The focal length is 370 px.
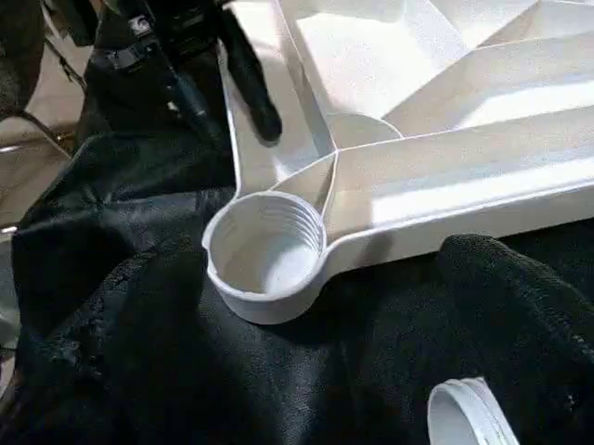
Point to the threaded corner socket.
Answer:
[264, 251]

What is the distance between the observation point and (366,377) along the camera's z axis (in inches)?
6.46

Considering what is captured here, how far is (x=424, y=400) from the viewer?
160 mm

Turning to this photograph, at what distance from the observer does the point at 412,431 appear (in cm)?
15.2
